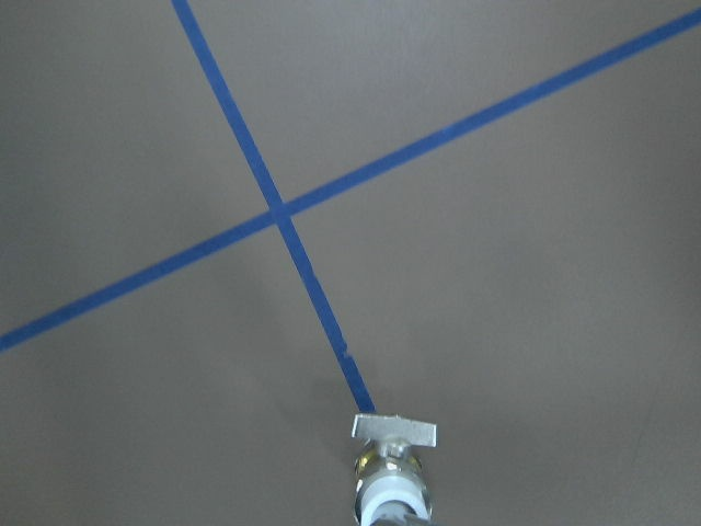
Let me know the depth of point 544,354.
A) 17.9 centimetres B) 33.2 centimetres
B)

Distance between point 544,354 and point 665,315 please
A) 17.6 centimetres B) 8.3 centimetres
B)

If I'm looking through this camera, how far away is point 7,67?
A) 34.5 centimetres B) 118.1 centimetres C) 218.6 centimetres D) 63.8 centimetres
A)

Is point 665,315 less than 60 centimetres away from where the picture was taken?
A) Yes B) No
A)

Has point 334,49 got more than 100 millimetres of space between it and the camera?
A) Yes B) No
A)

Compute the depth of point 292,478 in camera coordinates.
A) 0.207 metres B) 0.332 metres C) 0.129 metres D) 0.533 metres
B)

